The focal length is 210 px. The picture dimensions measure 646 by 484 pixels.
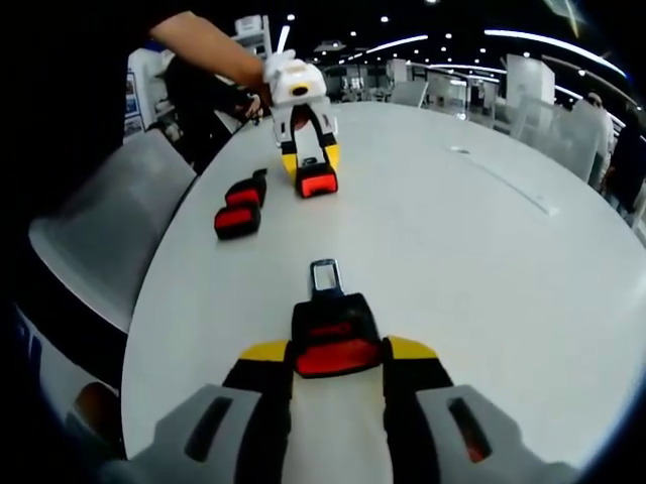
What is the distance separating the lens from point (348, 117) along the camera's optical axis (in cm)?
80.5

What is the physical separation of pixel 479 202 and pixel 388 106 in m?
1.222

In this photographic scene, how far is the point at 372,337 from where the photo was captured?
0.105 meters

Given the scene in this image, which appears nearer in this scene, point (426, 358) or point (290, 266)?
point (426, 358)

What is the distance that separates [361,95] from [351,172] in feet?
19.108

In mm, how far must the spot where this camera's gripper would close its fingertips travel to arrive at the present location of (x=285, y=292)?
63

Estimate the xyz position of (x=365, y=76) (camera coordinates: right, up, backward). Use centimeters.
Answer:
(100.2, 484.4, -453.2)

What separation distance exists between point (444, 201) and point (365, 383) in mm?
236

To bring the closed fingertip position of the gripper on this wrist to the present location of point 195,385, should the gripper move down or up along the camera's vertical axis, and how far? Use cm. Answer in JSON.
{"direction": "down", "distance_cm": 3.9}

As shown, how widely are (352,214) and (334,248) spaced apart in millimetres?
59

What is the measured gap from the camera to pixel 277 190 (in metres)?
0.311

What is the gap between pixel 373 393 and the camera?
0.103m

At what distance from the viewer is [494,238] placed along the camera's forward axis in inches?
7.33

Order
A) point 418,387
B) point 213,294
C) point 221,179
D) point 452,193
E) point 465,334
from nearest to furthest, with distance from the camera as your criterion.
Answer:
1. point 418,387
2. point 465,334
3. point 213,294
4. point 452,193
5. point 221,179

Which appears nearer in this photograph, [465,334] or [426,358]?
[426,358]

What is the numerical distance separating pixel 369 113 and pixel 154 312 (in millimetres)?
1074

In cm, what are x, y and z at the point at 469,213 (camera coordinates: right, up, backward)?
(17.4, 4.2, -22.3)

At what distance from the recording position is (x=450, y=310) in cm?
13.7

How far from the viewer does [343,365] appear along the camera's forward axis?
0.325 feet

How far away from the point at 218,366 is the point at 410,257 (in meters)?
0.181

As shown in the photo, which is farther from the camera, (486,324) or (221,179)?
(221,179)

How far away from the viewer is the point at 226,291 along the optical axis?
172 mm

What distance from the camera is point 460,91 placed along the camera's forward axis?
3.745 meters

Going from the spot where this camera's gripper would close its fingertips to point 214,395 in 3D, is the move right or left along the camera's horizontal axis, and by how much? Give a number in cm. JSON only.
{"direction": "left", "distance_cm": 4.3}

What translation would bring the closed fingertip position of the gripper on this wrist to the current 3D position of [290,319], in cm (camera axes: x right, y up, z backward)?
(-3.4, 0.9, -2.3)

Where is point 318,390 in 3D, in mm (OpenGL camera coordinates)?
(-7, -87, -108)

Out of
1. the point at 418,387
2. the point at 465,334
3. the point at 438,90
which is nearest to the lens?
the point at 418,387
